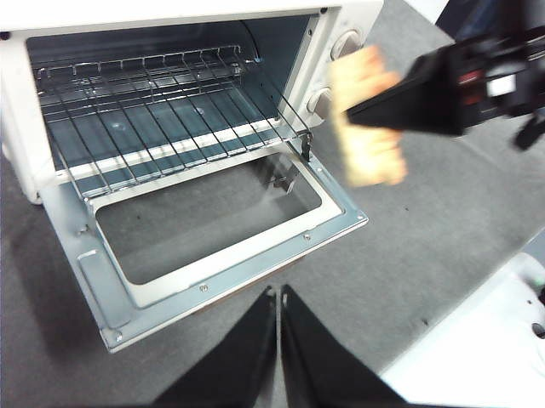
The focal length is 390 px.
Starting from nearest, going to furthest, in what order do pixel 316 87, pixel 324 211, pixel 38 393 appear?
pixel 38 393
pixel 324 211
pixel 316 87

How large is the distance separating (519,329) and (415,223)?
0.17 meters

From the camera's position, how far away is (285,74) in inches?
16.64

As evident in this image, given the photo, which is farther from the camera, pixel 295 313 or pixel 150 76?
pixel 150 76

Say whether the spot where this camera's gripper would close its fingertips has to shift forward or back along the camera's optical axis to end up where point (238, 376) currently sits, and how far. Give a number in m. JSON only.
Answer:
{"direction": "back", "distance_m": 0.050}

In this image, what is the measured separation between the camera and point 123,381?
0.31 meters

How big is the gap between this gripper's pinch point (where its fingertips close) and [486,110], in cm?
21.7

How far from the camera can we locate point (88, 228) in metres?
0.33

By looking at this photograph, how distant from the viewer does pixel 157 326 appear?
0.988ft

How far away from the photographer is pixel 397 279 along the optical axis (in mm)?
456

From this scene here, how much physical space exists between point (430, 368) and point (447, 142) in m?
0.40

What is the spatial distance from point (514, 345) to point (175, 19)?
1.592 feet

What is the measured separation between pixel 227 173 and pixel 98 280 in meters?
0.21

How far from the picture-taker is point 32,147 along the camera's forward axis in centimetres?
29.7

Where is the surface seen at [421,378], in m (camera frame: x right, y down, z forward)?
(0.142, 0.175, 0.390)

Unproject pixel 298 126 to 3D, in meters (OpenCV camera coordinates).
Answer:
(0.026, -0.105, 0.515)

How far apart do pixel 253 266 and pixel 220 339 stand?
7.2 centimetres

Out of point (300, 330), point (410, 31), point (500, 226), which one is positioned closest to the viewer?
point (300, 330)

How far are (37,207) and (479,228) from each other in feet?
1.79

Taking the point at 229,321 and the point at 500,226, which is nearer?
the point at 229,321

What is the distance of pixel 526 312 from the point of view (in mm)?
483

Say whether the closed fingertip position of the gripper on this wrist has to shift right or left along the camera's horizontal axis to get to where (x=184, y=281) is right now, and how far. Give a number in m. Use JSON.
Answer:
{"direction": "left", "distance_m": 0.082}

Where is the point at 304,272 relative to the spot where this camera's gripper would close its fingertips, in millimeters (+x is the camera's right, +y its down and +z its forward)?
(27, 45, 299)

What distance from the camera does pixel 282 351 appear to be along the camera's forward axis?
10.6cm

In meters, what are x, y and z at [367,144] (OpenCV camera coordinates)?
(0.069, -0.047, 0.302)

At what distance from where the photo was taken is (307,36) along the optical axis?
383 mm

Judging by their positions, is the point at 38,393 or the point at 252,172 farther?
the point at 252,172
